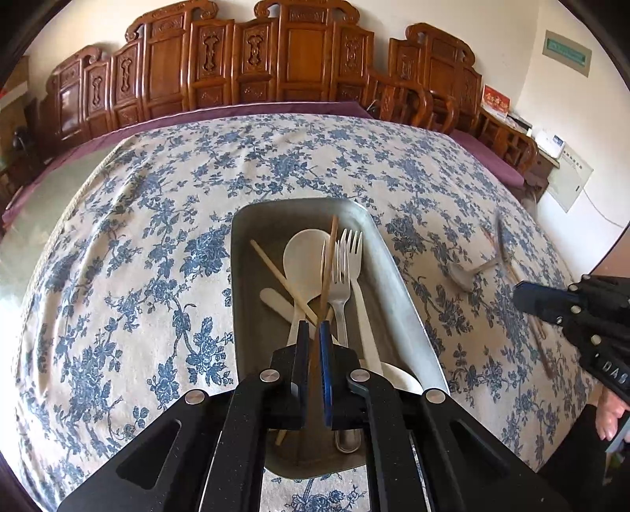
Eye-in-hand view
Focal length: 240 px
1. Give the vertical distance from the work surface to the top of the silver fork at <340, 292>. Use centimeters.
about 2.9 centimetres
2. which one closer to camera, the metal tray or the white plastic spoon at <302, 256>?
the metal tray
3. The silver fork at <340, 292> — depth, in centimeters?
about 20.9 centimetres
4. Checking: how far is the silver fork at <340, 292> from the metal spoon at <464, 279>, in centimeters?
about 16.4 centimetres
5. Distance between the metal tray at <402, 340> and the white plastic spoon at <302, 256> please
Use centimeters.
about 11.0 centimetres
